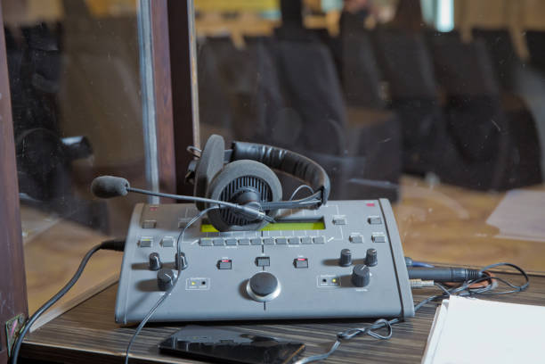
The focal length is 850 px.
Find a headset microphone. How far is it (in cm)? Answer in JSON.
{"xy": [237, 183], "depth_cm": 91.6}
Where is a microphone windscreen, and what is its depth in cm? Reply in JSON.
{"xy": [109, 186], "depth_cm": 87.5}
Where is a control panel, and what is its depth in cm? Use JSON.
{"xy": [265, 266], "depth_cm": 88.5}
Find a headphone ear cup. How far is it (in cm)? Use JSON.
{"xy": [242, 192], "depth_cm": 91.5}
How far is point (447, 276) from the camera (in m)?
0.950
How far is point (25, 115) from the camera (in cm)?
91.9
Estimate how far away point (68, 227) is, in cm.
100.7
